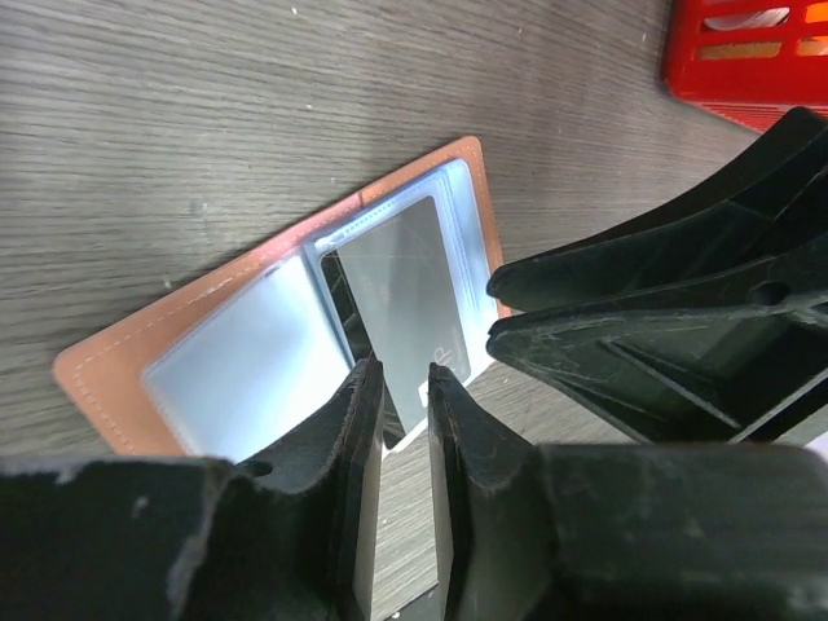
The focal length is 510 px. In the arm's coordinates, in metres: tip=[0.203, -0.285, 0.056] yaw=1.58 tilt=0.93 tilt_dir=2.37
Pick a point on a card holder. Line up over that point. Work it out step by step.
Card holder: at (123, 369)
Going straight down, the gripper lands at: (333, 346)
Error right in the image ~ -0.064 m
Error up in the image ~ 0.008 m (measured in the arm's xy plane; from this camera angle, the point appears below the landing spot)
Image right, in the arm's axes = (cos(yaw), sin(yaw)) = (cos(1.58), sin(1.58)) = (-0.009, 1.000)
Image up, in the arm's axes = (-sin(yaw), cos(yaw)) = (-1.000, -0.009)
Move = error right * image right + error up * image up = -0.064 * (-0.009, 1.000) + 0.008 * (-1.000, -0.009) = (-0.007, -0.064) m
Target = tip + move = (0.203, -0.285) + (-0.007, -0.064) = (0.196, -0.349) m
Distance to move = sqrt((-0.007)**2 + (-0.064)**2) = 0.064 m
Lined up already (within 0.02 m)? 0.064 >= 0.02, so no
